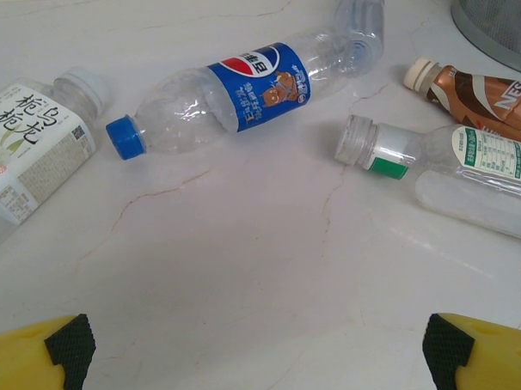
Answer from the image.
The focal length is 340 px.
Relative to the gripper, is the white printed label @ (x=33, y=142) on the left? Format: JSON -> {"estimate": true}
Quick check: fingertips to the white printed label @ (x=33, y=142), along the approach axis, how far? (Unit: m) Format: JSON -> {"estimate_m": 0.150}
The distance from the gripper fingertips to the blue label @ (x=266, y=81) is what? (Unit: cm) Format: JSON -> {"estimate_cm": 22.9}
